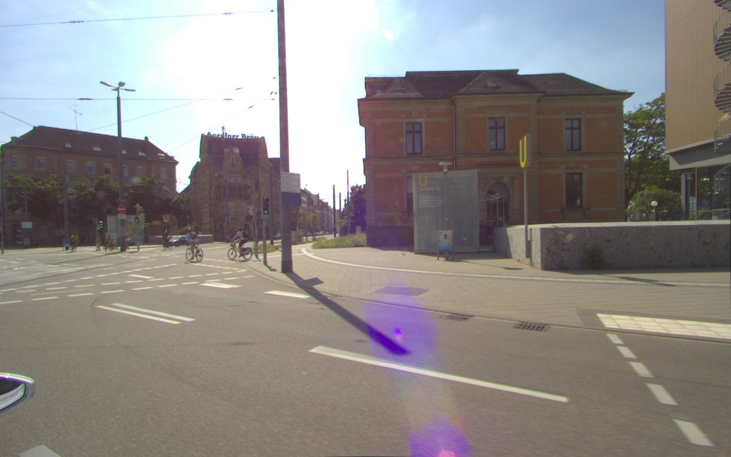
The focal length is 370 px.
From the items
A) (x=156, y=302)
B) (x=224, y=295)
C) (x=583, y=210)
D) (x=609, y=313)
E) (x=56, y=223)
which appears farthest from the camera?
(x=56, y=223)

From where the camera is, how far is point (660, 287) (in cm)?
884

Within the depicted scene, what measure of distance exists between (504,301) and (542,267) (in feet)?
15.5

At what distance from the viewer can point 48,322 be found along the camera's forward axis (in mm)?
6509

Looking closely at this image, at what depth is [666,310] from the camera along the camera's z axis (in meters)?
6.92

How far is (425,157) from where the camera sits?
28.7 meters

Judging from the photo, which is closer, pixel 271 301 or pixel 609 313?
pixel 609 313

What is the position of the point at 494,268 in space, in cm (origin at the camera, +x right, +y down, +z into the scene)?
(448, 111, 1304)

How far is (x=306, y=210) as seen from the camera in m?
57.0

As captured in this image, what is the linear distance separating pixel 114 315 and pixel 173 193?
77218mm

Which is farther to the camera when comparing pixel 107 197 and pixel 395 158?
pixel 107 197

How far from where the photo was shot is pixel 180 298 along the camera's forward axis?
29.4 feet

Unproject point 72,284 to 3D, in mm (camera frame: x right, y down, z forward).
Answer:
(-8742, 1414, 11152)

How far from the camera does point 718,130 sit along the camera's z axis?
29.4 metres

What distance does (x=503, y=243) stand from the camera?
17322mm

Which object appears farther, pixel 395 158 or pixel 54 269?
pixel 395 158

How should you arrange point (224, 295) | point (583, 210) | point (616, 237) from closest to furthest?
point (224, 295), point (616, 237), point (583, 210)

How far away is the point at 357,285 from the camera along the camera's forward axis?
10810 mm

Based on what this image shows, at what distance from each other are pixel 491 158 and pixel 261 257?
18.0 metres

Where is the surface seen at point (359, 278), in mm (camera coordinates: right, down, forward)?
(-191, 1336, 11932)

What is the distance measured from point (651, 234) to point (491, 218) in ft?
54.9

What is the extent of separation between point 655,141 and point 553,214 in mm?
36480

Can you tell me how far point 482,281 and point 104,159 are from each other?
3057 inches
